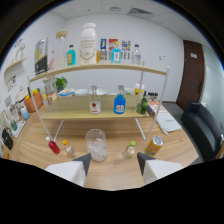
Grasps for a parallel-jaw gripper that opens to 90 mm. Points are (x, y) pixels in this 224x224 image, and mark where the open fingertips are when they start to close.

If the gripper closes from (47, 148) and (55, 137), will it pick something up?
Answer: No

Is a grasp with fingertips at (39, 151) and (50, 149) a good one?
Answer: No

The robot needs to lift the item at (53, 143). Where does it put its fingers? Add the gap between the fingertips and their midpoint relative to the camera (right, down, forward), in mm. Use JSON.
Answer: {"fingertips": [[45, 143], [57, 143]], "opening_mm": 64, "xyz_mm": [-254, 129, 279]}

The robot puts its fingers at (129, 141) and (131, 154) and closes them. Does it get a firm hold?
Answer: Yes

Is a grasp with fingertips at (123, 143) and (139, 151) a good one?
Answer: Yes

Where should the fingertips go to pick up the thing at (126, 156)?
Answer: [[124, 144], [135, 153]]

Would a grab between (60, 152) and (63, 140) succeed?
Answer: No

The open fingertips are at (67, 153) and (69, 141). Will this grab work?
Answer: Yes

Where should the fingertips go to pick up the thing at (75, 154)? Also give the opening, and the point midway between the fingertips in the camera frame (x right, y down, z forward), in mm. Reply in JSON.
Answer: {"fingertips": [[62, 148], [73, 146]], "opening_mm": 45, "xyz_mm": [-166, 132, 282]}

